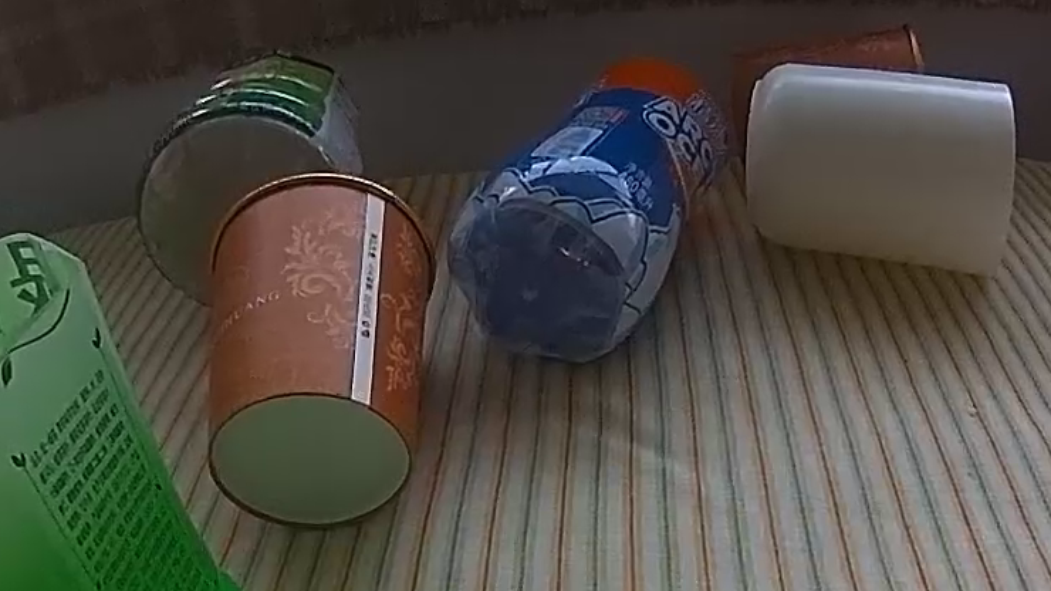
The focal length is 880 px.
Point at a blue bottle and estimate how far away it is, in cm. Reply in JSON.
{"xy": [588, 223], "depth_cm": 24.1}
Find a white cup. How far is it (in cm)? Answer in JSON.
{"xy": [886, 166], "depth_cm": 26.6}
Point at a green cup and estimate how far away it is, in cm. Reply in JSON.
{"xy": [6, 536], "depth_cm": 10.8}
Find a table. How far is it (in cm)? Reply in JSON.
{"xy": [972, 550], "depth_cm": 19.7}
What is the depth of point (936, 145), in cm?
25.5
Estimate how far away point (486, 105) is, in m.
0.428
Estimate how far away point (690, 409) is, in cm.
25.2
